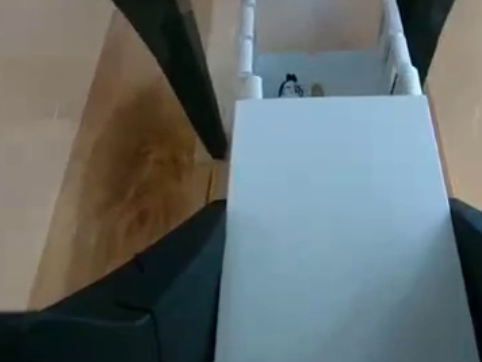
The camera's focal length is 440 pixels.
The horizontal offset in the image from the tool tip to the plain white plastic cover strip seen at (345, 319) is 0.003 m to the left.
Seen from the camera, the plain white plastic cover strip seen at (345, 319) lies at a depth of 0.084 m.
